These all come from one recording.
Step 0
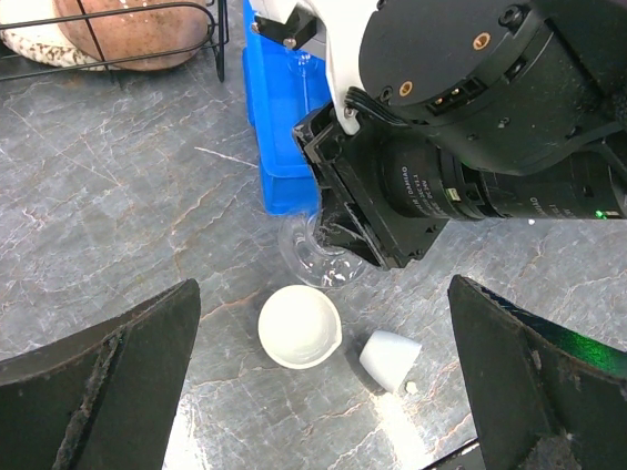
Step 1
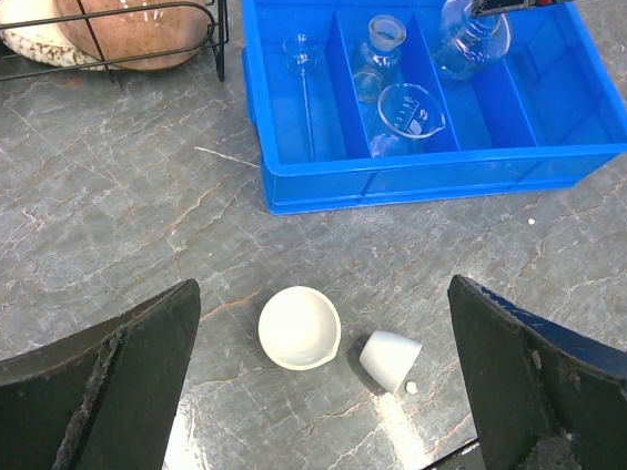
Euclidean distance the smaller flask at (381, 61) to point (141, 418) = 380 millimeters.
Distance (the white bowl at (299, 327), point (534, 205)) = 281 millimeters.
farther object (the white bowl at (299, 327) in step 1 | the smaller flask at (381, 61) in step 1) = The smaller flask.
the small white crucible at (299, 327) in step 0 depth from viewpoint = 351 millimeters.
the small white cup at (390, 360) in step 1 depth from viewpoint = 328 millimeters.
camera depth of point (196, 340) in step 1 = 349 millimeters.
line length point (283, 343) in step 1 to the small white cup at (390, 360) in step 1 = 84 millimeters.
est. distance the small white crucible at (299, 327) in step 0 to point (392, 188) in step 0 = 176 millimeters.
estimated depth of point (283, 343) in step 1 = 342 millimeters.
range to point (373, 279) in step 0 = 390 millimeters.
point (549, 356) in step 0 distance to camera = 81 millimeters.
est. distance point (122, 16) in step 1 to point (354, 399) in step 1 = 357 millimeters.
